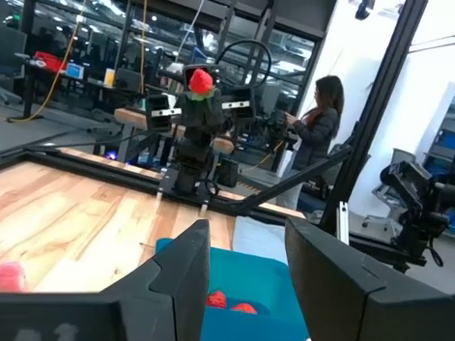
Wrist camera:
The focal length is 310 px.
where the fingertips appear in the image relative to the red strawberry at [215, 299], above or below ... Above.
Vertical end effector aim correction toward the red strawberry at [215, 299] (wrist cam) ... Down.
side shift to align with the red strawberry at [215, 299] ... Left by 13mm.
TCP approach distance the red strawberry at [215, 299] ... 210mm.
